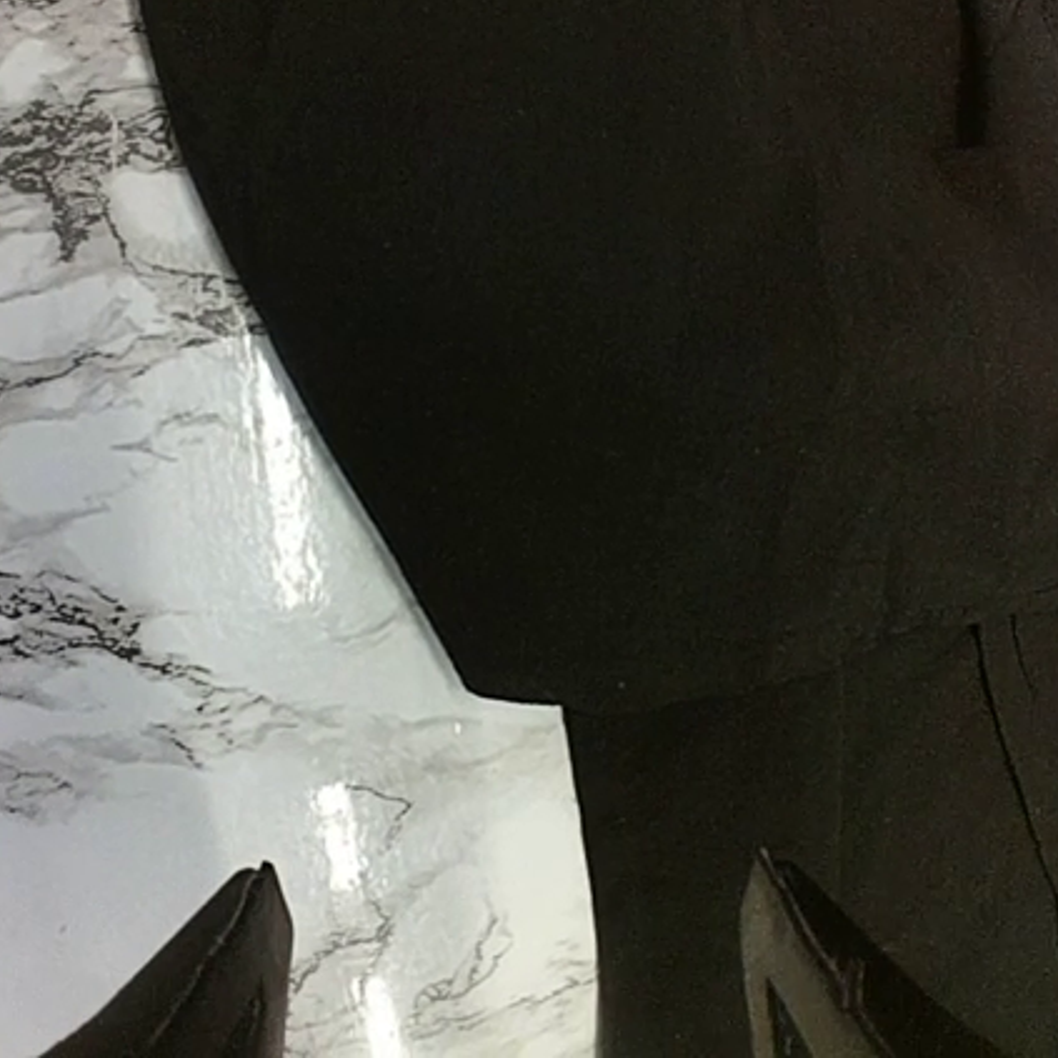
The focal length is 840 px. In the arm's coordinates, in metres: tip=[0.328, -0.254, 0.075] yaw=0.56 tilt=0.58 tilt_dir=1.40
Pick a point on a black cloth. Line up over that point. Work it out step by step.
Black cloth: pixel (589, 106)
Going straight down, the gripper lands at: (377, 751)
Error right in the picture: about 0.038 m
Error up in the picture: about 0.123 m
Picture right, in the arm's axes = (cos(yaw), sin(yaw)) = (cos(0.56), sin(0.56)) = (0.847, 0.531)
Picture up, in the arm's axes = (-sin(yaw), cos(yaw)) = (-0.531, 0.847)
Move = error right * picture right + error up * picture up = 0.038 * (0.847, 0.531) + 0.123 * (-0.531, 0.847) = (-0.033, 0.124) m
Goal = tip + move = (0.328, -0.254) + (-0.033, 0.124) = (0.295, -0.130) m
Distance to move = sqrt((-0.033)^2 + 0.124^2) = 0.128 m
Lined up before moving (within 0.02 m)? 0.128 >= 0.02, so no
